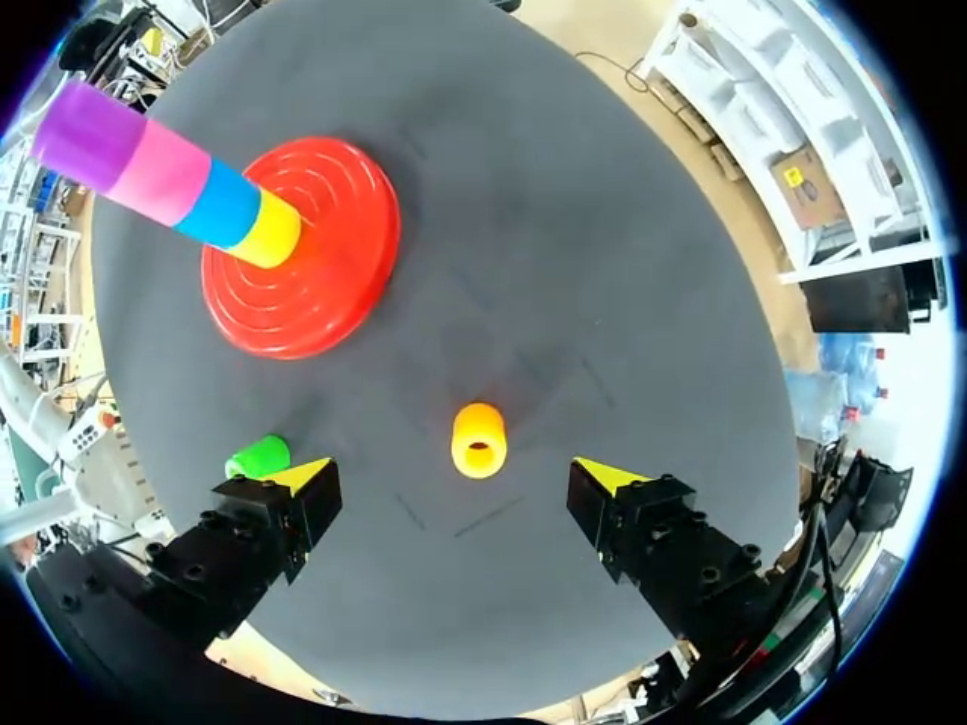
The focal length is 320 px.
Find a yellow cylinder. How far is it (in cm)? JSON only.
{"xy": [478, 446], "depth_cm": 16.1}
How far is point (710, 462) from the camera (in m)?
0.19
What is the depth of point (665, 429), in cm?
19.5
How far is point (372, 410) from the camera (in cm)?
20.8
